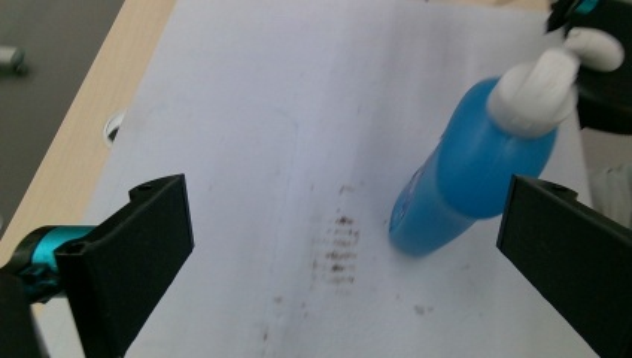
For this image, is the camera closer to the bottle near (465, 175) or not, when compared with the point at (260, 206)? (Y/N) Y.
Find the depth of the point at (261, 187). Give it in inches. 13.1 in.
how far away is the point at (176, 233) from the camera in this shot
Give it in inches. 3.5 in.
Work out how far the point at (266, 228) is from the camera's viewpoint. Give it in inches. 12.5 in.
